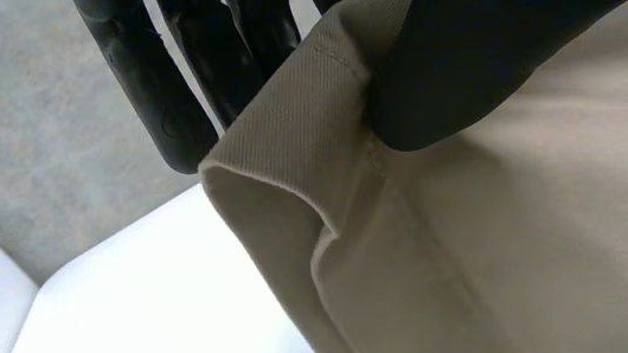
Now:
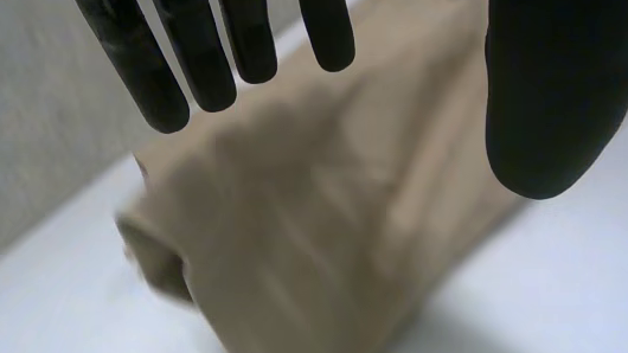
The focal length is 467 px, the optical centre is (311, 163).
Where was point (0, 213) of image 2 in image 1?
[148, 177]
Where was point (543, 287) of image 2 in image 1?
out of view
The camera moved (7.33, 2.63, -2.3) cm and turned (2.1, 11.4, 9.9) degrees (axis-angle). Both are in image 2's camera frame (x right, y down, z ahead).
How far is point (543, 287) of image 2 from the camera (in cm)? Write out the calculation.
In image 1: out of view, so can't triangulate
Depth by eye: about 37.5 cm
